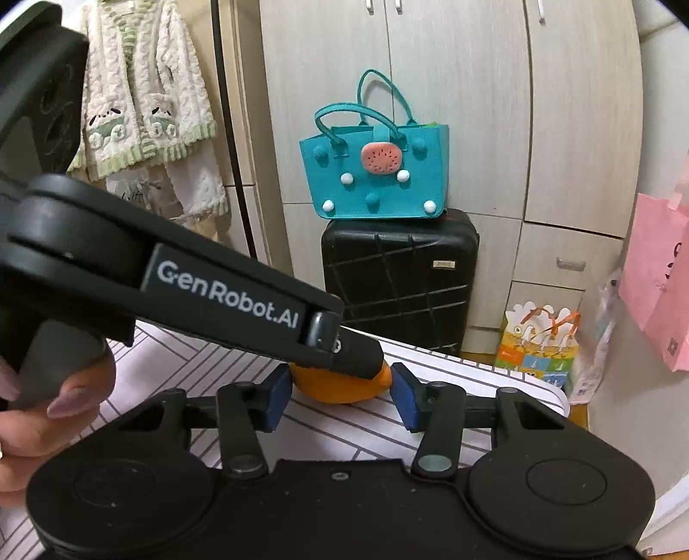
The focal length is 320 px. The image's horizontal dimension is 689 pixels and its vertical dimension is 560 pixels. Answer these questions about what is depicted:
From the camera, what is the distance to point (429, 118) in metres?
0.684

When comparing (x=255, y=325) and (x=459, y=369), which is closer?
(x=255, y=325)

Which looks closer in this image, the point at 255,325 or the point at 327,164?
the point at 255,325

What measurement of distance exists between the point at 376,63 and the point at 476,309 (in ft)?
2.529

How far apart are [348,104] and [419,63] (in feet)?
1.094

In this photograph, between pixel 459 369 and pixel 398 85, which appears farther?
pixel 398 85

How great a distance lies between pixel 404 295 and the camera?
2.349ft

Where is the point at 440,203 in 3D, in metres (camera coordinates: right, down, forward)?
(0.216, -0.201, 0.637)

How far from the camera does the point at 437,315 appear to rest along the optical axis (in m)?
0.723

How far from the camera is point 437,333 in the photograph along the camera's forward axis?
2.467ft

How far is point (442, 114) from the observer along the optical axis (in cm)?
66.7

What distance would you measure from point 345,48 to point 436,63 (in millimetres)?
233

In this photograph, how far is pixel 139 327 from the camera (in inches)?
8.97

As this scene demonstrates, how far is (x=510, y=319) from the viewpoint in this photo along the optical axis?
87.4cm

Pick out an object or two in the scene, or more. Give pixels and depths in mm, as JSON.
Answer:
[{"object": "ball", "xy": [339, 390], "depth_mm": 145}, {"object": "black suitcase", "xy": [400, 275], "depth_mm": 694}, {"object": "teal felt bag", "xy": [379, 172], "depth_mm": 614}, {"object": "knitted cardigan", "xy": [146, 94], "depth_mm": 698}]

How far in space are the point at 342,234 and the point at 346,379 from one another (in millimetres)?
584

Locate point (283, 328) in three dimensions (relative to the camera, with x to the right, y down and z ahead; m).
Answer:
(-0.012, 0.006, 0.068)

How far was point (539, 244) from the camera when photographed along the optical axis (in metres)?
0.758
